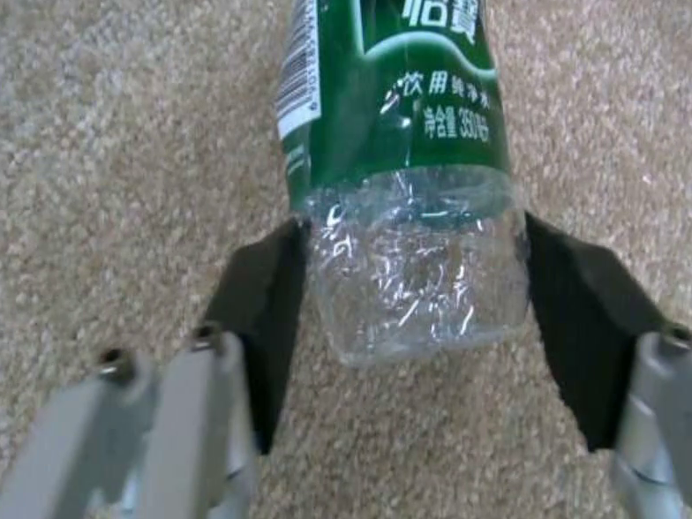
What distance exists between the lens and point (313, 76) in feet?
0.376

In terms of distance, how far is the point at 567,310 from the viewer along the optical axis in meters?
0.097

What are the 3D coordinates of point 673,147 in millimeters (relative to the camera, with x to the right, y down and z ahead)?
(156, -40, 191)

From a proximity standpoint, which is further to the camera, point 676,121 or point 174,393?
point 676,121

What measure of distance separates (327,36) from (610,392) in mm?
91

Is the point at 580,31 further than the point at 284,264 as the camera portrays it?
Yes

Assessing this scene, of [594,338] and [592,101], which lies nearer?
[594,338]

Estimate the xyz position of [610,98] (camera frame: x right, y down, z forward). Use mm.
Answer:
(124, -57, 190)

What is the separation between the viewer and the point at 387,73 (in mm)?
106

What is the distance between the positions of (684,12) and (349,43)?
21.4cm

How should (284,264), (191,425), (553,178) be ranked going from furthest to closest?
1. (553,178)
2. (284,264)
3. (191,425)

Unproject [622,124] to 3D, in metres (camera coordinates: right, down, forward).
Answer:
(0.129, -0.047, 0.188)

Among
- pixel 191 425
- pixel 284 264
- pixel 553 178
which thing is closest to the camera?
pixel 191 425

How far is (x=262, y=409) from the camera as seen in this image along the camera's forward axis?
0.288ft

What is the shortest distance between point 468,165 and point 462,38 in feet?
0.087

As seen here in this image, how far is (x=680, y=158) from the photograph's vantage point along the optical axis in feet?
0.624

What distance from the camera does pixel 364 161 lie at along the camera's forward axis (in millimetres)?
106

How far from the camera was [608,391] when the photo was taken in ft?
0.268

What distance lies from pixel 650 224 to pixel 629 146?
29 millimetres

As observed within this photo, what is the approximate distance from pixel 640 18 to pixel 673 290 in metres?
0.107

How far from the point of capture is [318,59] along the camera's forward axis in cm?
11.4

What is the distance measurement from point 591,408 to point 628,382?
0.010 meters

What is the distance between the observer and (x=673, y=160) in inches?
7.45
